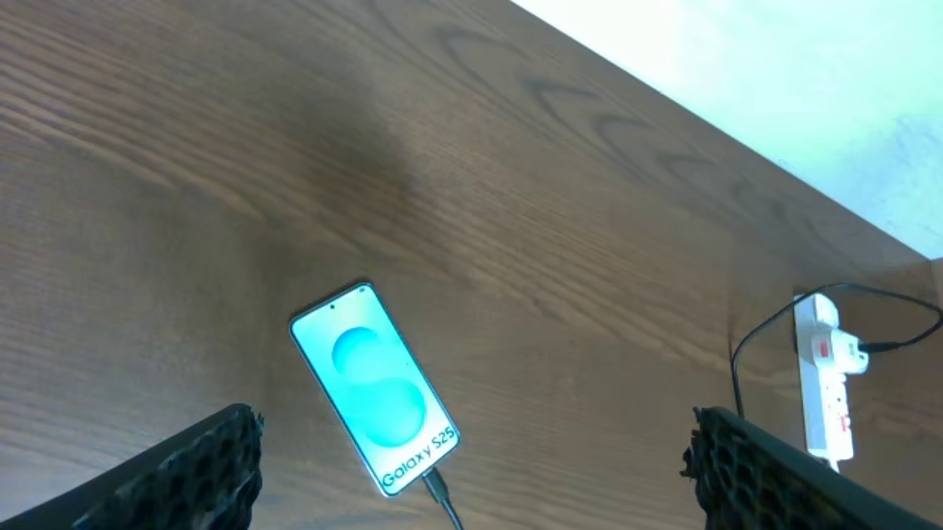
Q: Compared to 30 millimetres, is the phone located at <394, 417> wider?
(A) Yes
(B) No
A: A
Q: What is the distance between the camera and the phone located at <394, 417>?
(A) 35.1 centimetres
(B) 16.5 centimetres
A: A
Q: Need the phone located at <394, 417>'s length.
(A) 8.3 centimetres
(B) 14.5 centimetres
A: B
